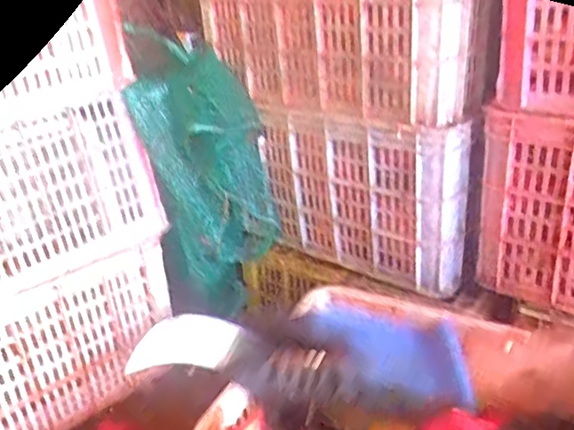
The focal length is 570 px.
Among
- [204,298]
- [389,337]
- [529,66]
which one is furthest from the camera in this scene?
[204,298]

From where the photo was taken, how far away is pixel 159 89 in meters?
1.003

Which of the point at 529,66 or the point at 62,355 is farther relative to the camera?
the point at 62,355

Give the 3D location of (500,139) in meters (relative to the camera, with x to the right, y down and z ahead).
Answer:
(0.297, -0.104, 0.786)

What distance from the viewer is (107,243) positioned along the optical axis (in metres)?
1.018

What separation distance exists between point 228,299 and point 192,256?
121mm

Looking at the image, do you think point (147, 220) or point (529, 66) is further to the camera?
point (147, 220)

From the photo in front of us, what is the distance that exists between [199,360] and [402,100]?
0.590m

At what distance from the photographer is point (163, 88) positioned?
1006 millimetres

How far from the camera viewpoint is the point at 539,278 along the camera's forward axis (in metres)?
0.851

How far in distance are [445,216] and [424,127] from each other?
0.156m

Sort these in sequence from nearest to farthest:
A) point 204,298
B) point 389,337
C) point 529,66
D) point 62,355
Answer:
point 529,66 < point 389,337 < point 62,355 < point 204,298

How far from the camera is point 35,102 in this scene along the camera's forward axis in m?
0.871

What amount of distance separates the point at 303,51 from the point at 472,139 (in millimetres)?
300

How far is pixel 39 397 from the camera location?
99.3 cm

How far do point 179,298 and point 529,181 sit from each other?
0.770m

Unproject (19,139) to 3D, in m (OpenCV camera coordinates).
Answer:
(-0.415, -0.118, 0.881)

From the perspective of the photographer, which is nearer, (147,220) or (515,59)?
(515,59)

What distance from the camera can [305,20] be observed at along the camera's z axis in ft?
2.882

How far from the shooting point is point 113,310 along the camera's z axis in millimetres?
1055

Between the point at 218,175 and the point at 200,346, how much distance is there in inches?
28.27

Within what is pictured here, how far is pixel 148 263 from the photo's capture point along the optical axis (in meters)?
1.085

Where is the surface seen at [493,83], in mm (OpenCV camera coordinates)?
(281, -178, 769)
